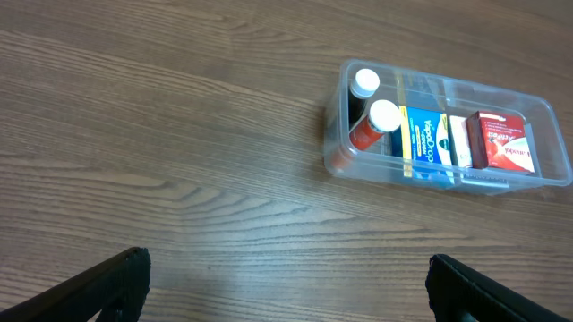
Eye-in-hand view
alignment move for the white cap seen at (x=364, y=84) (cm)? 8.8 to the right; 0.6 up
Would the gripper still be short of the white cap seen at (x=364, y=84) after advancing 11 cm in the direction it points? yes
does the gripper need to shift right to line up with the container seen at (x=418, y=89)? yes
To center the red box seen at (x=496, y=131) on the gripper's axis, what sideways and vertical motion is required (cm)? 29.4 to the right; 6.7 down
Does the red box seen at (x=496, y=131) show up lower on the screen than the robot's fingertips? no
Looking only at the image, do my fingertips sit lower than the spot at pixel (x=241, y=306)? no
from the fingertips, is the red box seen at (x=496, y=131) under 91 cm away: yes
